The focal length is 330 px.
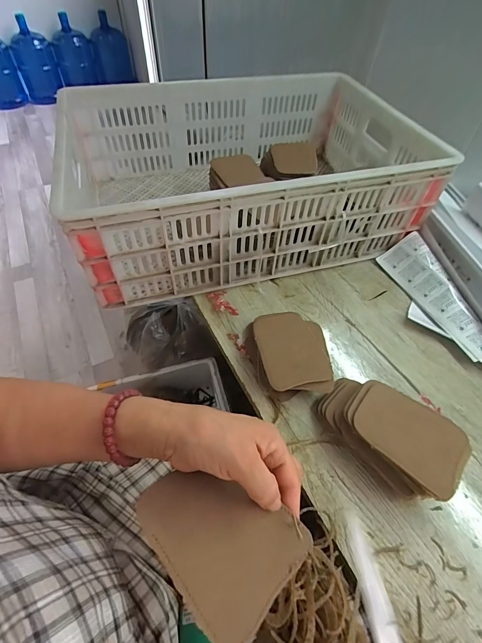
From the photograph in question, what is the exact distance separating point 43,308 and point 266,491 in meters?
1.31

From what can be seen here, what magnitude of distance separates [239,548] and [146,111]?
771 mm

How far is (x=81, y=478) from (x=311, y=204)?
47.4 centimetres

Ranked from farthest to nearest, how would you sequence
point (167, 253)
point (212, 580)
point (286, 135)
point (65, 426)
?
point (286, 135), point (167, 253), point (65, 426), point (212, 580)

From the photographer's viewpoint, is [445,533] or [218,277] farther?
[218,277]

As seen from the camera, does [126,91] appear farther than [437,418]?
Yes

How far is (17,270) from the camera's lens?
56.72 inches

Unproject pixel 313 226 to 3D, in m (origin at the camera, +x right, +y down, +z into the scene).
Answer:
(0.119, -0.156, 0.533)

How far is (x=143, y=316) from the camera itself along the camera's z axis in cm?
93.6

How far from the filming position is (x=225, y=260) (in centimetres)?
52.7

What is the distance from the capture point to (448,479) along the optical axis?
13.89 inches

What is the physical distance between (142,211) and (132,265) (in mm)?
99

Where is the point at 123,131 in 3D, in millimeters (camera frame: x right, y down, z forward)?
(-254, -412, 697)

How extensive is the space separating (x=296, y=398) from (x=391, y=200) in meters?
0.36

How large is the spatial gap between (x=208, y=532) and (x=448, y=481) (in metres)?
0.27

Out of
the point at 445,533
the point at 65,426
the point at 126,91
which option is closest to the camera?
the point at 65,426

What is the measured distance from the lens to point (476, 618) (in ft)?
1.06

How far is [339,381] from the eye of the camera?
463 millimetres

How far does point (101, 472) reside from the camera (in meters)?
0.38

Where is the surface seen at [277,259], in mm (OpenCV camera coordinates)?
(65, -110, 573)

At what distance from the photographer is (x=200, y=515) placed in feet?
0.79

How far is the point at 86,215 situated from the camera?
1.261ft

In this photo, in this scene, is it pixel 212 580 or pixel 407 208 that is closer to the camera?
pixel 212 580
